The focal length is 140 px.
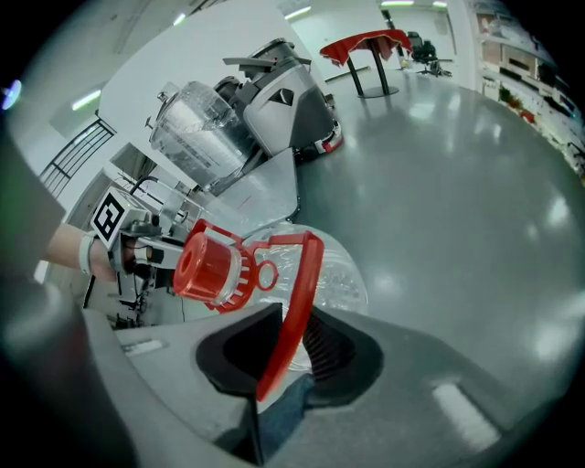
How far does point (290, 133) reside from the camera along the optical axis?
2.650 ft

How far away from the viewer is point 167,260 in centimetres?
14.7

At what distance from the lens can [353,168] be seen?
0.754 m

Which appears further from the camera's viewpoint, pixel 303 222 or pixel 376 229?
pixel 303 222

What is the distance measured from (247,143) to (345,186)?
0.931 m

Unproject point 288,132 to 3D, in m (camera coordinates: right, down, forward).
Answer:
(-0.033, -0.726, 0.797)

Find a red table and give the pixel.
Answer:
[366, 41]

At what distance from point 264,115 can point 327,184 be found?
0.608 metres

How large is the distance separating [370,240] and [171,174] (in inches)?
183.07

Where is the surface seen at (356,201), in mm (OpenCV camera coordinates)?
(319, -192, 649)

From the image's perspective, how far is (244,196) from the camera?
869mm

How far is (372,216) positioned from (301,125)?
726 mm

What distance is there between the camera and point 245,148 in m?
1.013

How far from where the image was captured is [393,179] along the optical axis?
0.587m

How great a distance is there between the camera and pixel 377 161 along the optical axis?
2.249 feet

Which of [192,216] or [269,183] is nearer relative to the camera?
[269,183]

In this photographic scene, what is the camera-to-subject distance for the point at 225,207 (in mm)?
963

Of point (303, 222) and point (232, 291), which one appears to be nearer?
point (232, 291)
